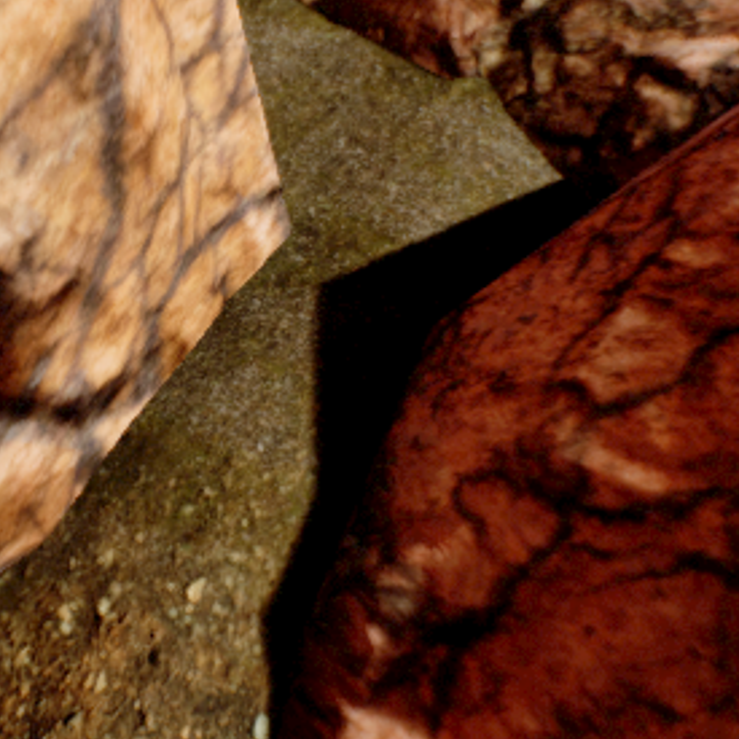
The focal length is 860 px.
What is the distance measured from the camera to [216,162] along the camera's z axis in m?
7.80

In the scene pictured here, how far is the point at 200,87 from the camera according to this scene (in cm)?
700

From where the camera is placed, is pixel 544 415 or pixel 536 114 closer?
pixel 544 415

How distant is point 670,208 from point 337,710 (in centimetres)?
476

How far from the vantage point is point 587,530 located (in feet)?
21.7

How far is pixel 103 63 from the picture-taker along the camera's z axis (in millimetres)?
5256

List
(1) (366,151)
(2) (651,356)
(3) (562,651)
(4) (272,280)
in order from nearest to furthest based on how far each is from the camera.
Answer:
1. (3) (562,651)
2. (2) (651,356)
3. (4) (272,280)
4. (1) (366,151)

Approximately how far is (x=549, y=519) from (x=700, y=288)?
6.72 ft

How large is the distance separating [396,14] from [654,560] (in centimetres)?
764

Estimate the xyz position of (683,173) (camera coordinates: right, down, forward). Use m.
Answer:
(2.52, -1.67, 7.67)

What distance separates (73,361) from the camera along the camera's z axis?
6750 mm

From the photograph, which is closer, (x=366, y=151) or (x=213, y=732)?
(x=213, y=732)

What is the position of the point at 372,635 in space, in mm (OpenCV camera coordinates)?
(-45, 1984, 6814)

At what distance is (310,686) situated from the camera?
6.80 m

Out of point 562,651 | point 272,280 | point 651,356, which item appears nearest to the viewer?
point 562,651

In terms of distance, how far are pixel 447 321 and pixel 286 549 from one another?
2750 millimetres

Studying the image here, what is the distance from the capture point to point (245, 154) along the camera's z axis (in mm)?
8166

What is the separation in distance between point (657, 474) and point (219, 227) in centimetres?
450

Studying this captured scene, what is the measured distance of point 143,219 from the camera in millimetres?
6735

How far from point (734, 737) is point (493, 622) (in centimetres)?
152

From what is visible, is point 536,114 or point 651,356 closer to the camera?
point 651,356

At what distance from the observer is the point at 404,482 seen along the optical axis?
7.45m

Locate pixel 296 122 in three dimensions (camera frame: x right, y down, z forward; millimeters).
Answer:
(-955, -3147, 10686)
